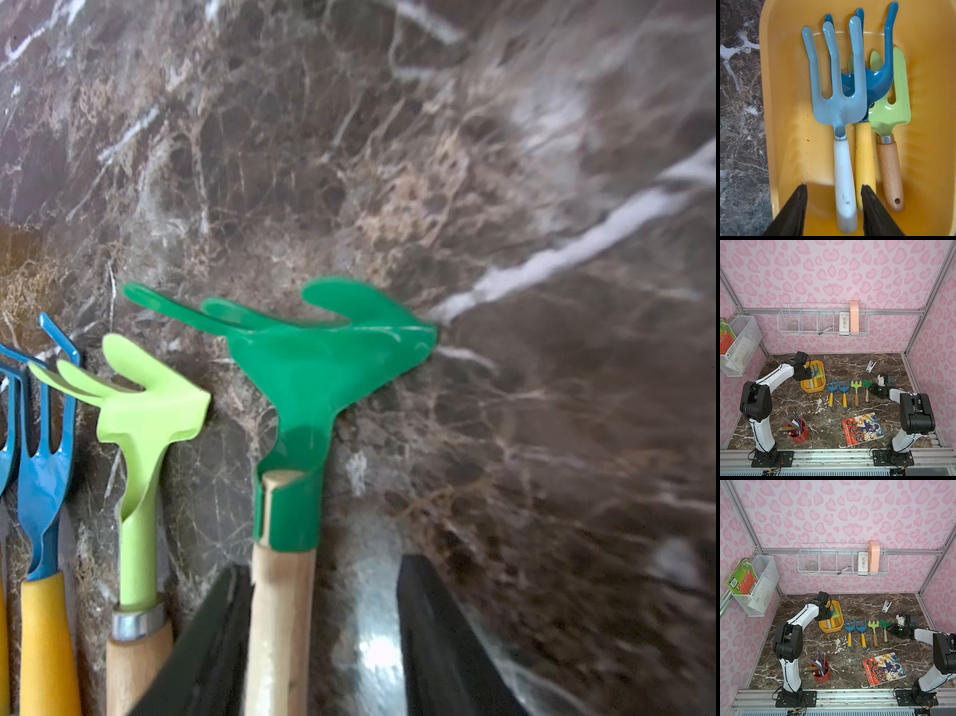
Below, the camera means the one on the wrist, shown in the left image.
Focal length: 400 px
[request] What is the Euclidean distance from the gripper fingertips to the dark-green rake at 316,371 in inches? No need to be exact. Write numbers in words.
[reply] Two inches.
